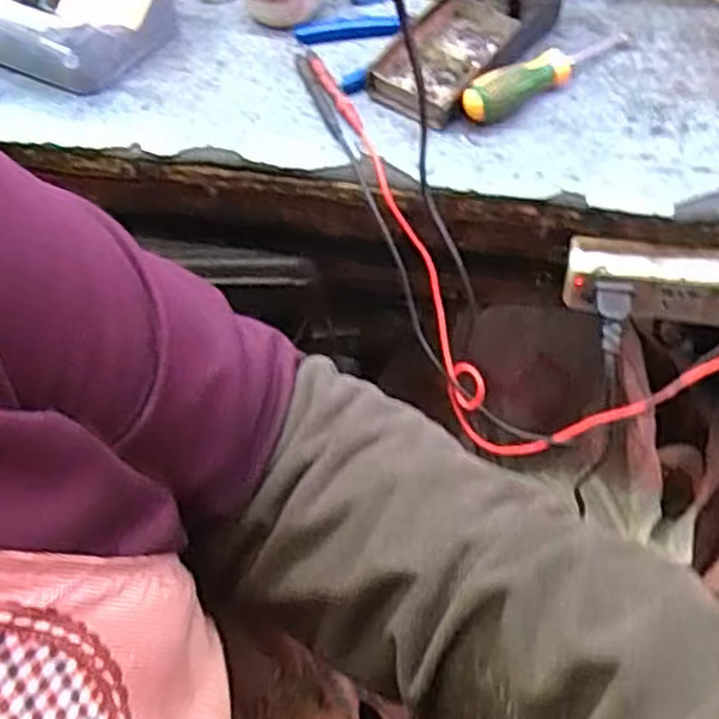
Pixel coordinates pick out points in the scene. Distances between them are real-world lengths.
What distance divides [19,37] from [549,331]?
0.680m

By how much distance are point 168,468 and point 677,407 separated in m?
0.906

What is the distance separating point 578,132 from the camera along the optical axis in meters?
0.557

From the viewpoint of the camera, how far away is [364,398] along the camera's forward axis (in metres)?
0.344

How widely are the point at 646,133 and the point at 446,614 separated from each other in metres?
0.395

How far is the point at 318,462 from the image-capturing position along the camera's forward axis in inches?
12.83

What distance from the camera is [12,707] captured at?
22.8cm

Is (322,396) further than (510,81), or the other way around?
(510,81)

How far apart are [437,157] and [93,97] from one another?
257 mm

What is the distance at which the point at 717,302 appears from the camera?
528 mm

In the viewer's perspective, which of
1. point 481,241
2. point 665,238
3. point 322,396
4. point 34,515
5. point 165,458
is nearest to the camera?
point 34,515

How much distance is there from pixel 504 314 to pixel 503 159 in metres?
0.488

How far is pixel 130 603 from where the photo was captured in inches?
10.65

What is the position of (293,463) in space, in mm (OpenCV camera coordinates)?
(-26, 40, 328)

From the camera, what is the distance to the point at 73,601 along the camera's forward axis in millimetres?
245

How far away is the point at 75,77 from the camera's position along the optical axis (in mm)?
590

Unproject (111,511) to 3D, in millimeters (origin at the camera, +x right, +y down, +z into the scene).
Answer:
(-75, 46, 259)

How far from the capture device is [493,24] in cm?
59.8

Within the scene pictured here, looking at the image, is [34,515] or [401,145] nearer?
[34,515]

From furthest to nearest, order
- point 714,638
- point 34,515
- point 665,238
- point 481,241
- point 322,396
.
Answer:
1. point 481,241
2. point 665,238
3. point 322,396
4. point 714,638
5. point 34,515

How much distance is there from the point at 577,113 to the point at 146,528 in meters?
0.432

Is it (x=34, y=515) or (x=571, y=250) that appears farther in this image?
(x=571, y=250)

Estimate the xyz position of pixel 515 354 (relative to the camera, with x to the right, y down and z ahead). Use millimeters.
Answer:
(199, -7, 1050)
